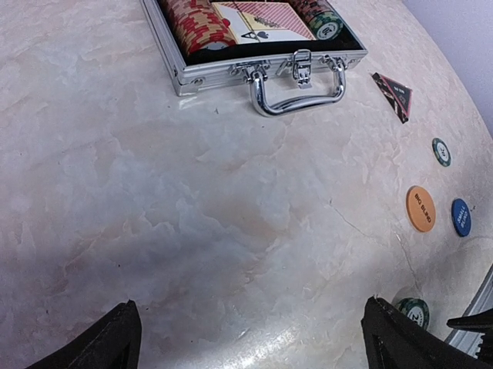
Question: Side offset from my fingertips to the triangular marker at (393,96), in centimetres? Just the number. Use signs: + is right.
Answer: 17.1

